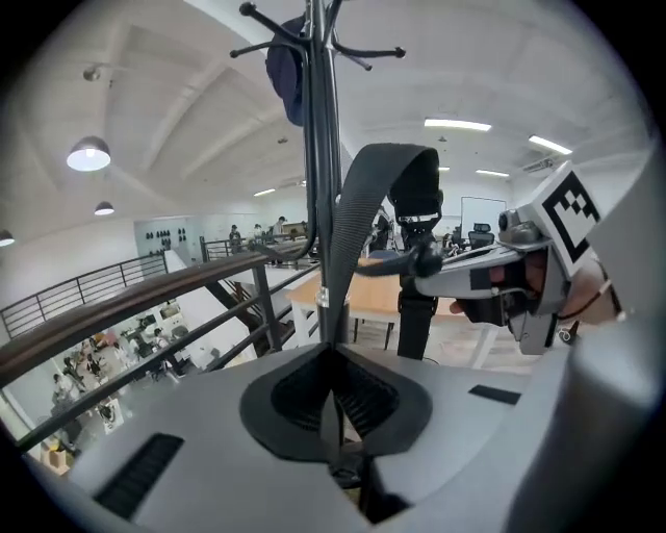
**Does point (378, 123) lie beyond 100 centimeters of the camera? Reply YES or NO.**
YES

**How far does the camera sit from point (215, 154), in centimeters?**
302.1 centimeters

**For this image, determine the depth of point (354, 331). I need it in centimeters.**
144.0 centimeters

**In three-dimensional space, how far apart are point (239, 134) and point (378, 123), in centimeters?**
306.4 centimeters

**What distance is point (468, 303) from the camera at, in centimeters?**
14.9 centimeters

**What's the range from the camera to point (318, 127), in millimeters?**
159 millimeters

